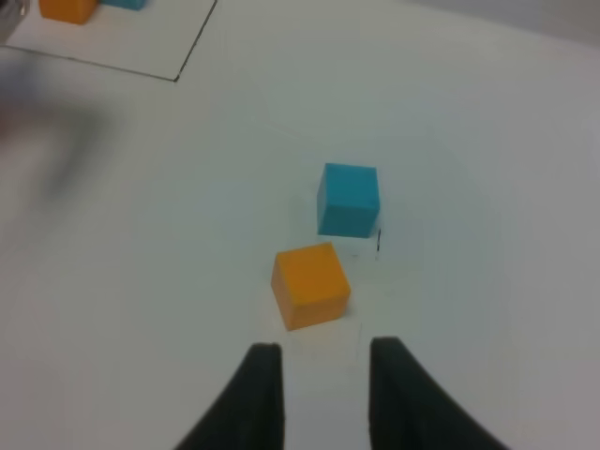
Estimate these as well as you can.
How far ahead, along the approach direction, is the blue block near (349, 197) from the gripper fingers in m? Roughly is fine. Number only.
0.29
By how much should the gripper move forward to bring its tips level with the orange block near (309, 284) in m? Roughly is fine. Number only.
0.23
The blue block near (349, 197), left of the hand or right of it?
right
